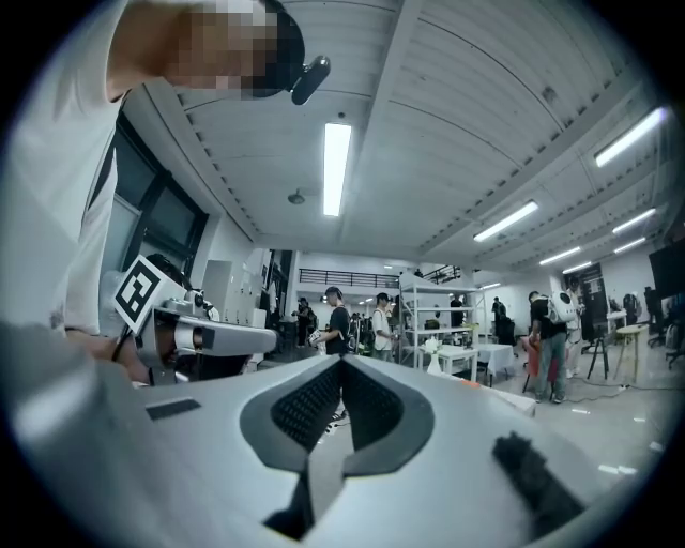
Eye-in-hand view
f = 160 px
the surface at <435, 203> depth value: 214.8 cm
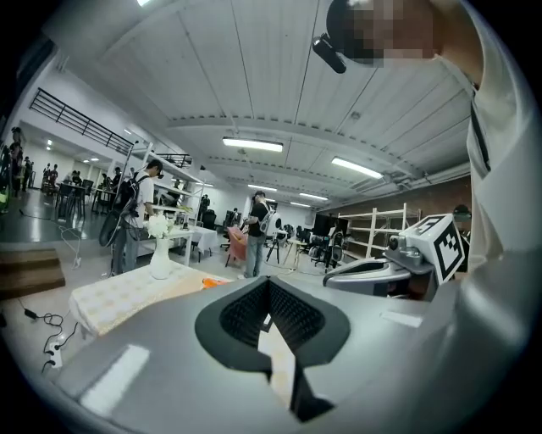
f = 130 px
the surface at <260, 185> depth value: 480.2 cm
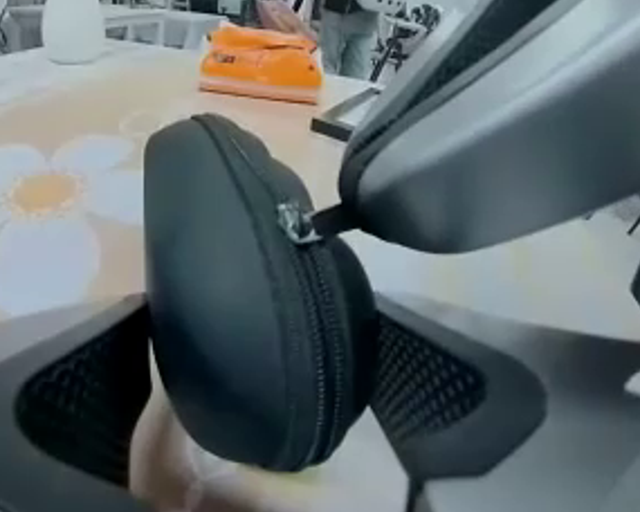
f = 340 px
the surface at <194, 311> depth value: 9.0 cm
